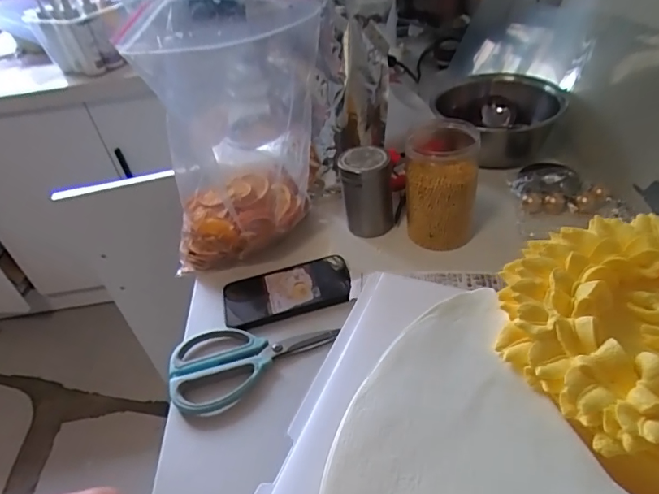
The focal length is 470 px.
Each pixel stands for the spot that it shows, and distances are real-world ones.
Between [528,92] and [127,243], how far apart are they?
128.0 centimetres

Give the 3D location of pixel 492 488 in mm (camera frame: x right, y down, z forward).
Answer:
(52, 77, 145)

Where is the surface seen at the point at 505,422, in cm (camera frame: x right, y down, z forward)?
(6.3, 6.3, 16.2)

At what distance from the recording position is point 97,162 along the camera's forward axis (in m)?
1.350

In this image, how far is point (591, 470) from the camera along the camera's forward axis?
5.69 inches

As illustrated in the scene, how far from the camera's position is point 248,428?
0.434 m

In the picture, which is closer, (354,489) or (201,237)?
(354,489)

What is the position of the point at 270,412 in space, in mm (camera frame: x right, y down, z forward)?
(-55, 156, 444)

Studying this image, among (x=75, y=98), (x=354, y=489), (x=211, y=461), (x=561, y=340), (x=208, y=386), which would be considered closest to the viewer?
(x=354, y=489)

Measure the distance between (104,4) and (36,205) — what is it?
0.621 metres

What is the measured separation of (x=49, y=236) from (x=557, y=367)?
1649 mm

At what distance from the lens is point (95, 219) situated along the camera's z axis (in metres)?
1.483

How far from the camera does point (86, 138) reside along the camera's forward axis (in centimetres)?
131.3

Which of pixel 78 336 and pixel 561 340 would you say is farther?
pixel 78 336

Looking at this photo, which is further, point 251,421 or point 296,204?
point 296,204

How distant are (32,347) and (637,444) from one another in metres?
2.019

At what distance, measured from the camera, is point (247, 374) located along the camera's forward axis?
1.531 ft

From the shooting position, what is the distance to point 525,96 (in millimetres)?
735

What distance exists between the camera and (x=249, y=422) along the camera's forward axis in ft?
1.434

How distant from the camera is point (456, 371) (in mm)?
181

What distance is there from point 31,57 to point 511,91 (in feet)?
4.682

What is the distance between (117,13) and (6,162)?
21.55 inches

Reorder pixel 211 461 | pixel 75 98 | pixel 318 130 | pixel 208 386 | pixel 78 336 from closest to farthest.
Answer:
pixel 211 461 → pixel 208 386 → pixel 318 130 → pixel 75 98 → pixel 78 336
